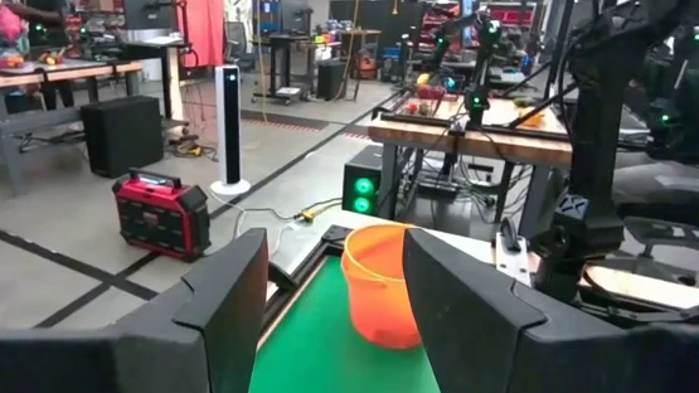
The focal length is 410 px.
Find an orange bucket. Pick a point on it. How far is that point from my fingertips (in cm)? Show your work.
Where the fingertips would meet: at (341, 249), depth ≈ 11.0 cm
Orange bucket: at (383, 282), depth ≈ 47.6 cm
Forward = object depth - fingertip depth = 47.6 - 11.0 = 36.6 cm
Right of the fingertips ≈ 8.3 cm
Down from the fingertips ≈ 10.3 cm
Total distance = sqrt(forward^2 + right^2 + down^2) = sqrt(36.6^2 + 8.3^2 + 10.3^2) = 38.9 cm
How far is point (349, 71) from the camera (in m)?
5.850
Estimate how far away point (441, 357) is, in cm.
8.4
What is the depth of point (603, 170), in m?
0.534
